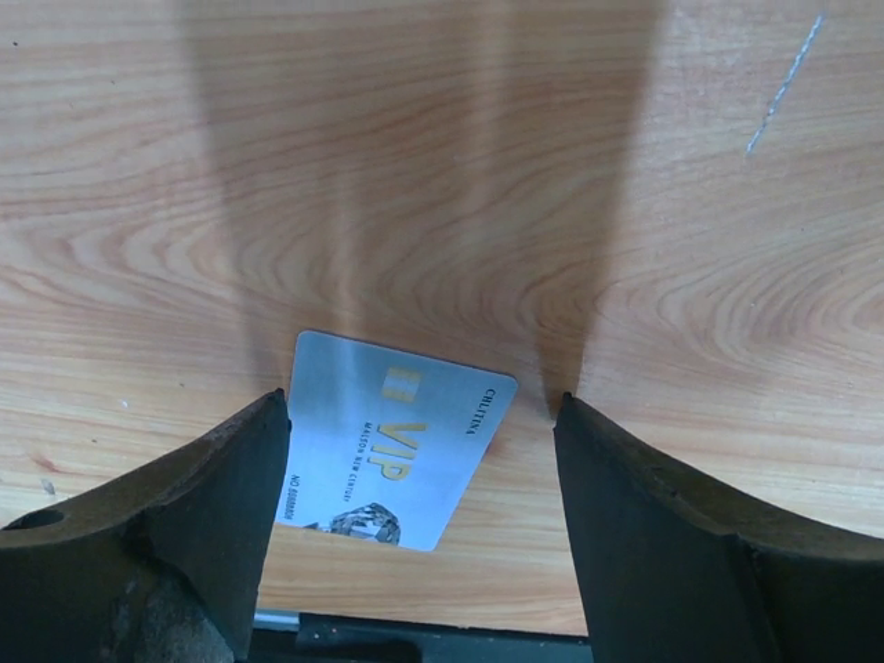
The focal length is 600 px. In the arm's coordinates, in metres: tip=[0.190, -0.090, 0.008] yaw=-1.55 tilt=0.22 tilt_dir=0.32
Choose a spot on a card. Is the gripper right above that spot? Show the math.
Card: at (394, 410)
Spot straight below the gripper: (423, 400)
Gap right in the image ≈ -0.008 m
Gap up in the image ≈ -0.005 m
Image right, in the arm's axes = (cos(yaw), sin(yaw)) = (cos(-1.55), sin(-1.55)) = (0.021, -1.000)
Image up, in the arm's axes = (-sin(yaw), cos(yaw)) = (1.000, 0.021)
Move = gap right * image right + gap up * image up = -0.008 * (0.021, -1.000) + (-0.005) * (1.000, 0.021) = (-0.005, 0.008) m
New position = tip + move = (0.190, -0.090) + (-0.005, 0.008) = (0.185, -0.082) m
Length of the move = sqrt((-0.005)^2 + 0.008^2) = 0.009 m
Lined up (within 0.02 m)? 0.009 < 0.02, so yes
